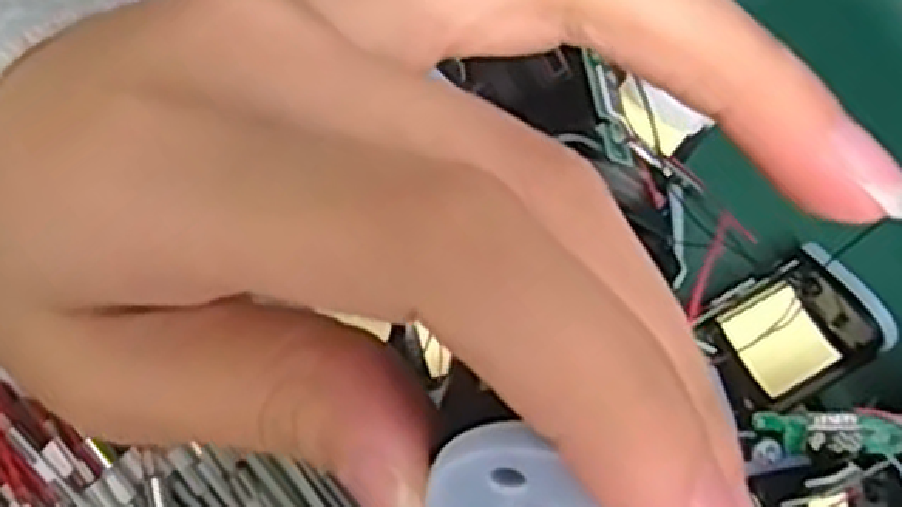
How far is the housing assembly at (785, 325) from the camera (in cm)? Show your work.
Endpoints: (726, 394), (880, 300)
Actual span ≈ 5.2 cm
Span in pixels = √((880 − 726)² + (394 − 300)²) = 180 px
Focal length ≈ 1090 px
Distance = focal length × actual span / span in pixels = 1090 × 5.2 / 180 = 31.5 cm
